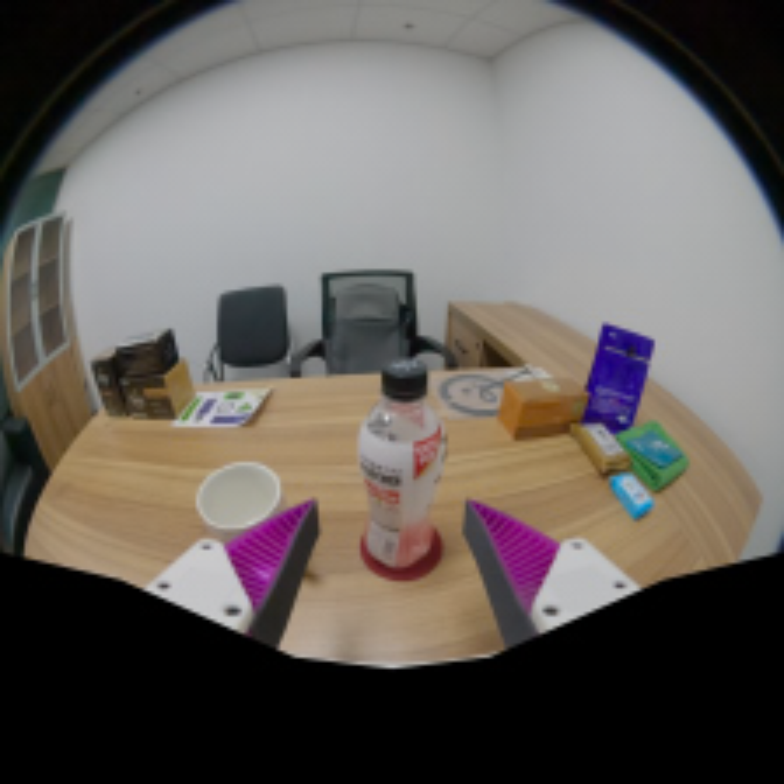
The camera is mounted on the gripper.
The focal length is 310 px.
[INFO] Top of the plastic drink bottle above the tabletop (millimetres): 212
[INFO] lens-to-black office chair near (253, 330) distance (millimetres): 1364
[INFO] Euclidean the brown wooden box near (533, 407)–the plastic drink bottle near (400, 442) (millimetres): 329
